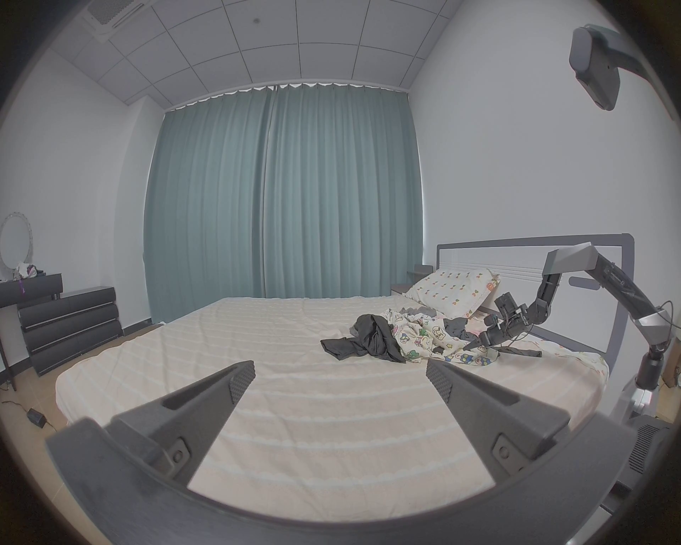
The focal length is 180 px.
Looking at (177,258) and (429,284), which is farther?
(177,258)

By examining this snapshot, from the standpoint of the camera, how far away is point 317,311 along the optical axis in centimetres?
118.0

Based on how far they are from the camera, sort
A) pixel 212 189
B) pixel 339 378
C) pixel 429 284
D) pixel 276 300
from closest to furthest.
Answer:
pixel 339 378
pixel 429 284
pixel 276 300
pixel 212 189

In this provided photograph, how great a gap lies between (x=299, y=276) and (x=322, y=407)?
148.8 centimetres

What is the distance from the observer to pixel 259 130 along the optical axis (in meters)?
1.620

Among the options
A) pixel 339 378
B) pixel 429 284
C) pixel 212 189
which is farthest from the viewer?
pixel 212 189

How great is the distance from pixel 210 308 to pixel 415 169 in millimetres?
2385

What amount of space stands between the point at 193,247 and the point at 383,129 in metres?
2.504

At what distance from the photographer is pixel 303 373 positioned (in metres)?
0.518

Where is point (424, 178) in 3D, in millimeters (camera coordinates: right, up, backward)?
(930, 1014, -1751)

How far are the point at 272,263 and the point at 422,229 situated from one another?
5.322 ft

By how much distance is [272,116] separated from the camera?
161.4 cm

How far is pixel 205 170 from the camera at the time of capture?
160.1 centimetres

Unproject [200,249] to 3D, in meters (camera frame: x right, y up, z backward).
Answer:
(-1.487, 0.235, -1.679)

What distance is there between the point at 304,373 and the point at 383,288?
1544 mm

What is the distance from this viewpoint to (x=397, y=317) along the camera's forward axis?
2.355ft

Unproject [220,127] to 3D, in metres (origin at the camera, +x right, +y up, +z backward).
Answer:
(-1.388, 1.690, -1.568)

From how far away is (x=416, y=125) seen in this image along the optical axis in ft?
5.629

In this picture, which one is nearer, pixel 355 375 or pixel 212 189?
pixel 355 375

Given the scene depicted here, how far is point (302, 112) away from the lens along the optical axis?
165.1 centimetres

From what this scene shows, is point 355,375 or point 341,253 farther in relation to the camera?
point 341,253

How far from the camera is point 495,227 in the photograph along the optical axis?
91.1 centimetres

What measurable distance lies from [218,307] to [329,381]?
3.664 feet
